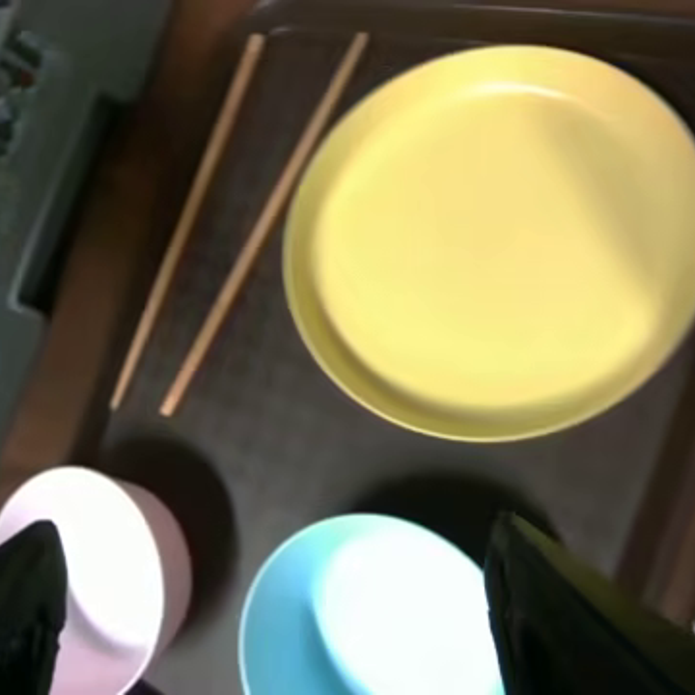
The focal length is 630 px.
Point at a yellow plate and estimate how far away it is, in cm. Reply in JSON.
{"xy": [502, 228], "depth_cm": 29.8}
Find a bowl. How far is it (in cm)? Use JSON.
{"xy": [120, 533], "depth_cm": 35.6}
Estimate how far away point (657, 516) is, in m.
0.254
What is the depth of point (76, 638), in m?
0.357
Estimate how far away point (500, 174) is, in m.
0.301
